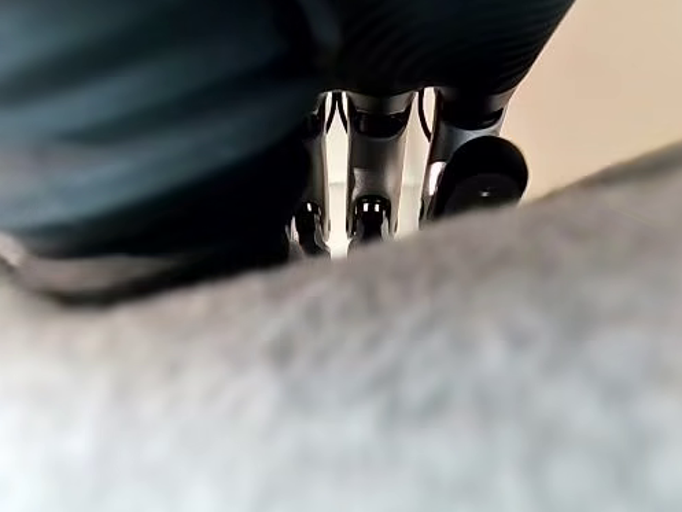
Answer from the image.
Next: the point at (286, 260) or the point at (515, 54), which is closer to the camera?
=> the point at (286, 260)
Next: the point at (316, 187) or the point at (250, 154), which is closer to the camera?
=> the point at (250, 154)
How far away from the viewer does the point at (55, 91) sit?
=> 3.9 cm
